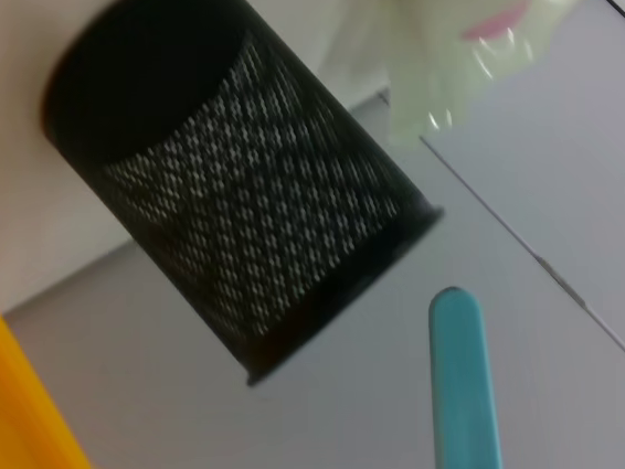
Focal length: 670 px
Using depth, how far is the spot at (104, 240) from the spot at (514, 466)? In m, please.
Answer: The distance is about 0.265 m.
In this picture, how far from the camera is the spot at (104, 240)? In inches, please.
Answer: Its depth is about 13.1 in.
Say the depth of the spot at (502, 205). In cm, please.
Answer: About 50.6 cm.
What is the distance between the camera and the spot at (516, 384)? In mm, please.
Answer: The depth is 424 mm.
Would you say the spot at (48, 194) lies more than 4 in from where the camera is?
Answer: yes
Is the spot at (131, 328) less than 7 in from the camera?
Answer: no
